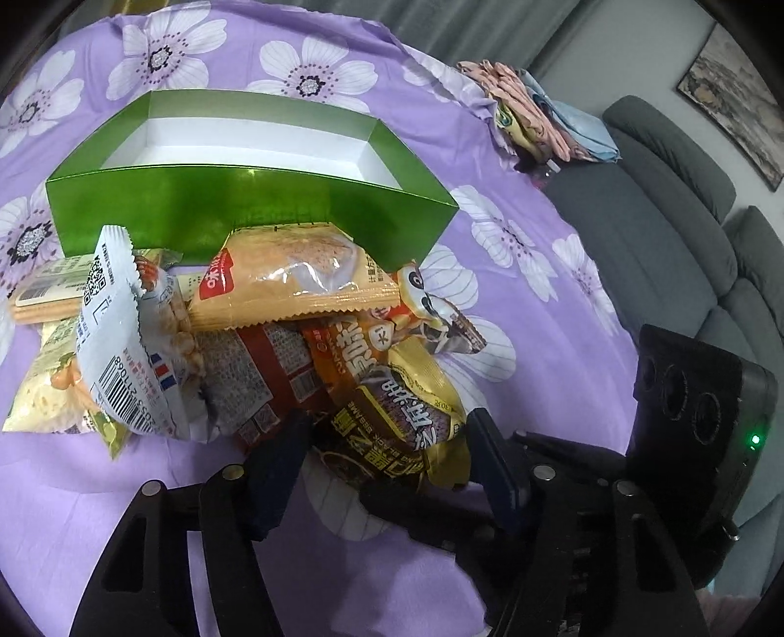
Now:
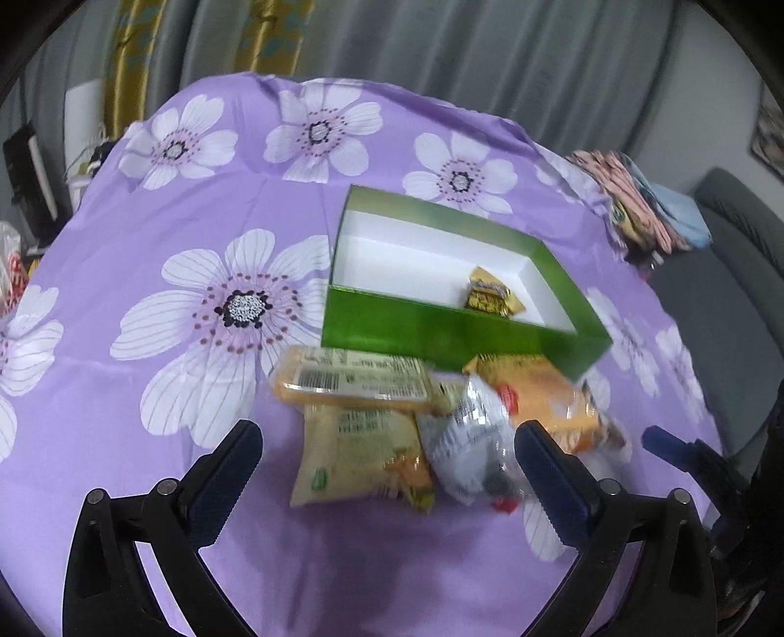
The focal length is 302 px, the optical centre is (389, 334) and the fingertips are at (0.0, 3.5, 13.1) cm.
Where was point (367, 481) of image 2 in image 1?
[42, 402]
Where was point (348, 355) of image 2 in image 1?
[81, 259]
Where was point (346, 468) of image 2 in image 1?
[25, 388]
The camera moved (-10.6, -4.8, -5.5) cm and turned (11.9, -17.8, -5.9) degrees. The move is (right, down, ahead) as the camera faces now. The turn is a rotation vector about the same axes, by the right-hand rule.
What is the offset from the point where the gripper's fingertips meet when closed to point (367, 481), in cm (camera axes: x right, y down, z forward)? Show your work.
Same point in image 1: (42, 402)
Lens distortion: too large to triangulate
Depth ~ 14.2 cm
Right of the camera ~ -1.1 cm
Down from the camera ~ 7.6 cm
From the fingertips = (right, down, depth) - fingertips = (-1.1, 7.6, 14.2) - (0.0, 3.5, 13.1) = (-1.1, 4.1, 1.1) cm
Between the fingers? no
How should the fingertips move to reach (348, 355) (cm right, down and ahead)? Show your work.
Same point in image 1: (81, 259)
Lens distortion: too large to triangulate
Depth ~ 21.3 cm
Right of the camera = (x - centre x) * depth / focal length = (348 - 389) * 21.3 / 302 = -2.9 cm
Down from the camera = (y - centre y) * depth / focal length = (355 - 334) * 21.3 / 302 = 1.5 cm
From the fingertips = (right, down, depth) - fingertips = (-2.9, 1.5, 21.3) - (0.0, 3.5, 13.1) = (-2.9, -2.0, 8.2) cm
Between the fingers? no
